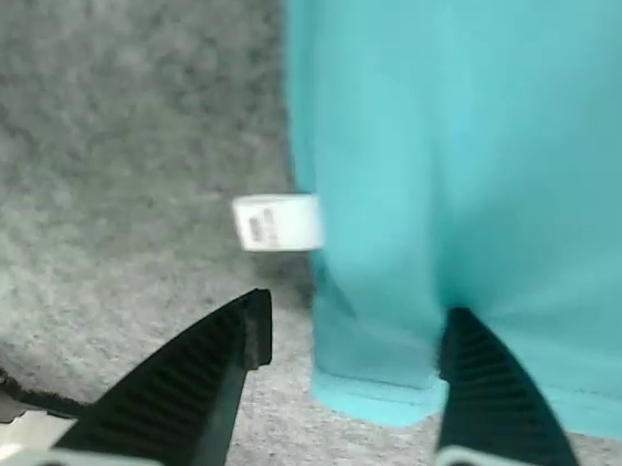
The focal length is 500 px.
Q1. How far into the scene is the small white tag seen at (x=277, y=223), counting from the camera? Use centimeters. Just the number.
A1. 9.9

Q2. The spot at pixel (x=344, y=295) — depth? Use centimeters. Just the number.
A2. 11.2

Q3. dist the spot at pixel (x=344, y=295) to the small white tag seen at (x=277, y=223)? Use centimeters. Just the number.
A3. 2.5

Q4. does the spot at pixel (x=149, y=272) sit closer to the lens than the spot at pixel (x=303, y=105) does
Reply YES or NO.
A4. NO

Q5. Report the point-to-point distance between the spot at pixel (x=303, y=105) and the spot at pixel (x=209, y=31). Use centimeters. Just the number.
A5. 1.7

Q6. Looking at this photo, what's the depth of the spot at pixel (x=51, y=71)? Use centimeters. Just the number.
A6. 8.1

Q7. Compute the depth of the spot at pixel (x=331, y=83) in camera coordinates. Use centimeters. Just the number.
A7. 7.4

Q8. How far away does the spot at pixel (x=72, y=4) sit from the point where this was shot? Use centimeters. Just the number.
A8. 7.2

